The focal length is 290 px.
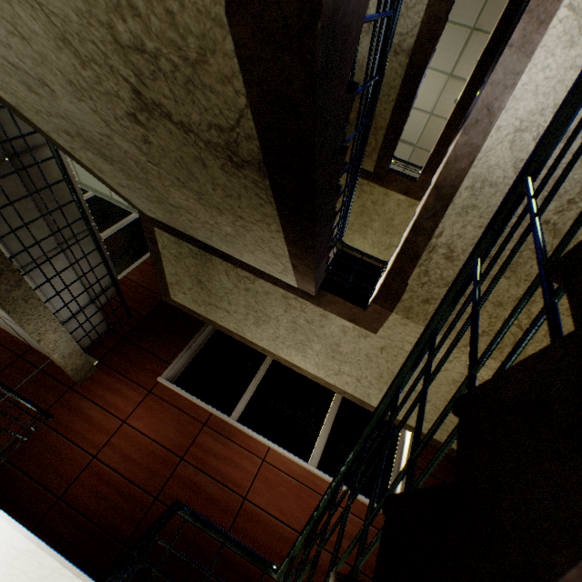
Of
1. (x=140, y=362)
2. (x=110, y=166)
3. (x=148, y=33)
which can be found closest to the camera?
(x=148, y=33)

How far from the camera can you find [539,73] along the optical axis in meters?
2.43

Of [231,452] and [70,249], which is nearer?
[70,249]

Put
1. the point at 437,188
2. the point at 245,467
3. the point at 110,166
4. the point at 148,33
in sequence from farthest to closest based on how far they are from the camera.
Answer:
the point at 245,467
the point at 437,188
the point at 110,166
the point at 148,33

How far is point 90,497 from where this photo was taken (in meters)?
3.60

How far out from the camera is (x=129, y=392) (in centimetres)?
443

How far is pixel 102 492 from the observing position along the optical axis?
3.65m

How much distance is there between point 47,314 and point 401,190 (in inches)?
234

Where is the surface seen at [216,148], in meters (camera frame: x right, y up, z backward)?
(-0.32, 0.62, -1.26)

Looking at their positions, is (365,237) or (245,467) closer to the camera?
(245,467)

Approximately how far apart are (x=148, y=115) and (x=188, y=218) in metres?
1.61

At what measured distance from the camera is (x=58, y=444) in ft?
12.7

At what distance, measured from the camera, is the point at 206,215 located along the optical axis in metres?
2.39

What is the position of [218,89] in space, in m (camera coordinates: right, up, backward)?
(-0.22, 0.63, -0.90)

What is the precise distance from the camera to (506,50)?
2459 millimetres

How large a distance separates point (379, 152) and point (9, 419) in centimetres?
692

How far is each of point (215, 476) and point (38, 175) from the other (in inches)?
162

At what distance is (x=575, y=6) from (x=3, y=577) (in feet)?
20.7

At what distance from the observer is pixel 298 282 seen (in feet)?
10.4

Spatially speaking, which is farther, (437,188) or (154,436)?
(154,436)

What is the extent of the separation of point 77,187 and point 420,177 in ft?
17.7

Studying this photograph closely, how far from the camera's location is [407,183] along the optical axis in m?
5.59

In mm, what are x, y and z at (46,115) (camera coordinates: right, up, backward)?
(-1666, 1194, -1985)
